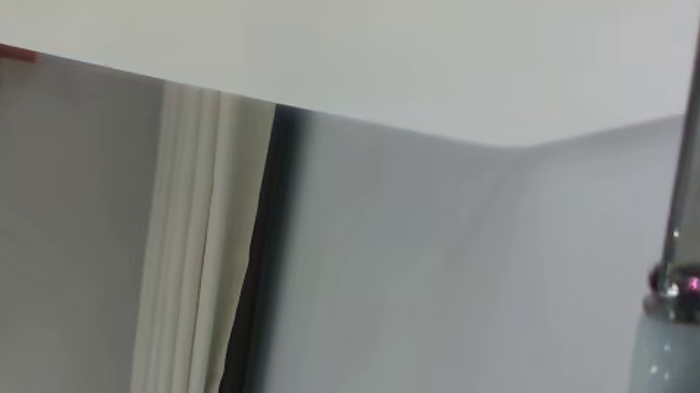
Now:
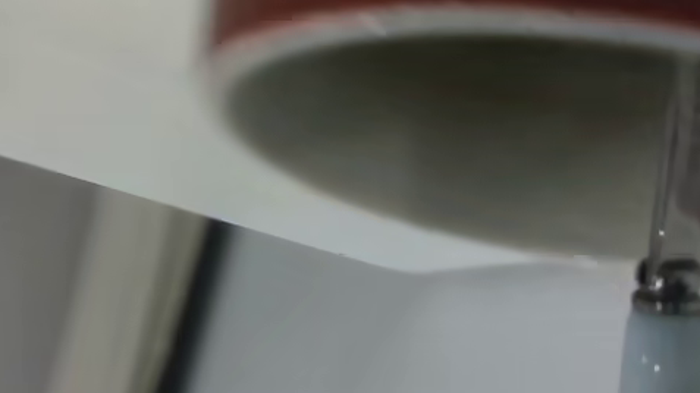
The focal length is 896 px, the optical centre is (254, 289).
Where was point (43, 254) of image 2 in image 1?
[111, 177]
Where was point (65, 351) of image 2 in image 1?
[148, 272]
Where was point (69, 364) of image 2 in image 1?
[154, 285]
